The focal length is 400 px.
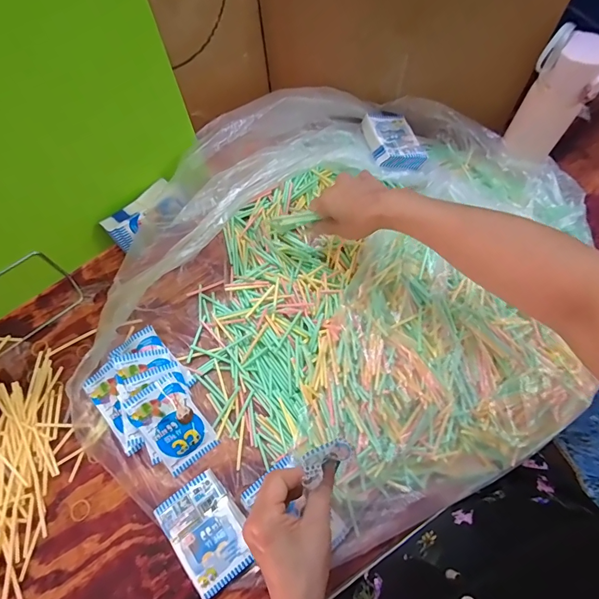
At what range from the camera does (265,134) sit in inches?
23.26

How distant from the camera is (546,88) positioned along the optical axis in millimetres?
491

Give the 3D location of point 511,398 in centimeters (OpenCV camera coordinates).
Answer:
(22.9, 10.8, 42.5)

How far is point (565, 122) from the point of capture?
0.505 meters

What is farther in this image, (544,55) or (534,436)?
(544,55)

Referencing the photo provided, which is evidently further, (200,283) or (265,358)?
(200,283)

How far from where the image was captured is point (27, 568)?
0.427m

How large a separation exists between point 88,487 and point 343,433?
30.0 cm

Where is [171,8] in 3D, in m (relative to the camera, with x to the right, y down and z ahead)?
(-0.156, -0.356, 0.503)

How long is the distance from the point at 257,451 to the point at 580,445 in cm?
57.5

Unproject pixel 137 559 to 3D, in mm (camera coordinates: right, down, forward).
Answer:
(-177, 284, 429)

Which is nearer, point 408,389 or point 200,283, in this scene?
point 408,389

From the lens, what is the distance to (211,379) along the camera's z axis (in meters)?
0.499

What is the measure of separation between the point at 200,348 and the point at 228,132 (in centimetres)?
27.9

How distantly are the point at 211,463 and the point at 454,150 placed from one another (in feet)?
1.821

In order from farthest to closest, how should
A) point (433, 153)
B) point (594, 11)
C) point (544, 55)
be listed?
point (594, 11), point (433, 153), point (544, 55)

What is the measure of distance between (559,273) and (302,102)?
0.423m

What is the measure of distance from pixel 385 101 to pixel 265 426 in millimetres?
520

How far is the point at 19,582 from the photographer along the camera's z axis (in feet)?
1.380

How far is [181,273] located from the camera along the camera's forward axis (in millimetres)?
564

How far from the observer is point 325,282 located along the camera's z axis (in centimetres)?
52.4

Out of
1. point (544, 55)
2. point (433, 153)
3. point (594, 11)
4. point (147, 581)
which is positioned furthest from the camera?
point (594, 11)

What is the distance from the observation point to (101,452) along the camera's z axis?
0.453 meters
